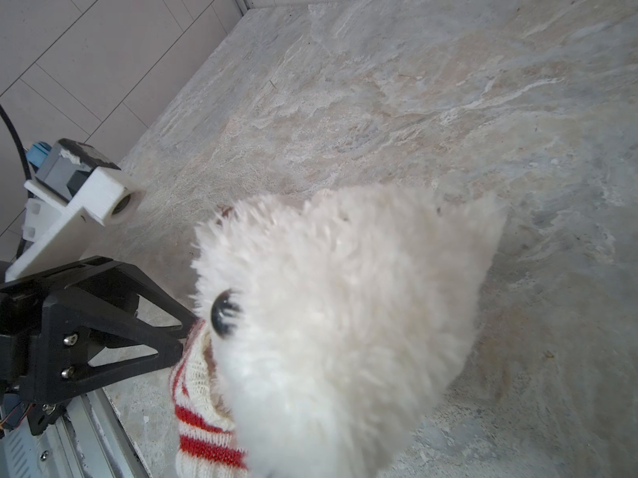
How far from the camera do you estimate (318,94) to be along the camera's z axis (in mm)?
438

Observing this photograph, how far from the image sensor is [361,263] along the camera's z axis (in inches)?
2.79

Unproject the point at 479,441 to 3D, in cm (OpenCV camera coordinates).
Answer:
(11.4, 13.5, 18.8)

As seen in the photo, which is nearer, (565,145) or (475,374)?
(475,374)

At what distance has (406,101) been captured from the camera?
365 mm

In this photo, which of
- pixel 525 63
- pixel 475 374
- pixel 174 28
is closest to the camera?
pixel 475 374

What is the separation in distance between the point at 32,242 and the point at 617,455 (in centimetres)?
39.8

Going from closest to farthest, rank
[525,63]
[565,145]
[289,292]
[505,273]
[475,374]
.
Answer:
[289,292] < [475,374] < [505,273] < [565,145] < [525,63]

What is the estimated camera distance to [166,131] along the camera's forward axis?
1.823 ft

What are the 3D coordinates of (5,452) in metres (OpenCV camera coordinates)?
(-0.409, 0.259, 0.316)

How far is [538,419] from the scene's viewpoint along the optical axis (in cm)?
18.4

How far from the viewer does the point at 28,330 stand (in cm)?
14.9

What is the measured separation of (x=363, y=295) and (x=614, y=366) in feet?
0.763

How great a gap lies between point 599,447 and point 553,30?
1.297ft

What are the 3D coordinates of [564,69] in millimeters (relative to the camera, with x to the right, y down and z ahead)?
(258, -167, 309)

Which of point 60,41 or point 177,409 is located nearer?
point 177,409

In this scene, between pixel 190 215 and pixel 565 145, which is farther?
pixel 190 215

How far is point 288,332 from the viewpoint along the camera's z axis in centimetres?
6.5

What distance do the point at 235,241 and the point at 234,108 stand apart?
1.623 feet

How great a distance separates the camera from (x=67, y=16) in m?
0.506

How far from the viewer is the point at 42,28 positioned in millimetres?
487

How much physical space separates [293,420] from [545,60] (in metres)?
0.429

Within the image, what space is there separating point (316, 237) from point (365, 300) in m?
0.021
